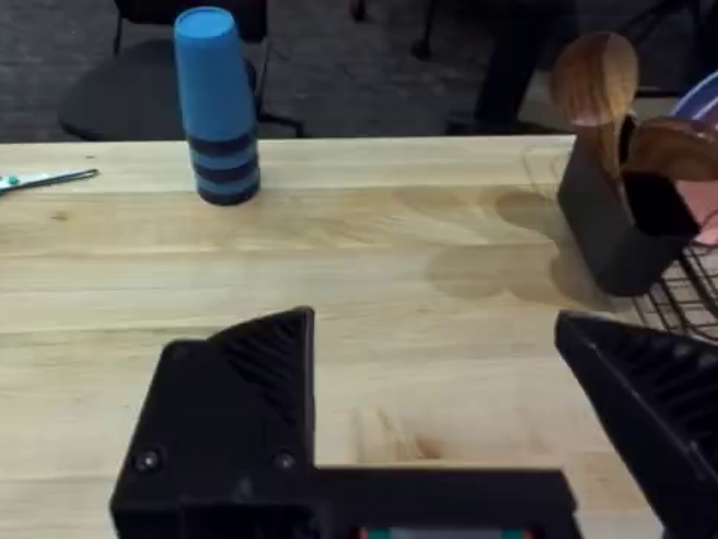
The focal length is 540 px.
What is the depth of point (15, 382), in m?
0.497
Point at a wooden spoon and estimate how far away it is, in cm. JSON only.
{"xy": [594, 81], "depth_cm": 45.7}
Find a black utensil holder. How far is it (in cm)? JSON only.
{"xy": [634, 240], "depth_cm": 45.2}
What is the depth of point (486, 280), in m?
0.570
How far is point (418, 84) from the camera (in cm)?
214.2
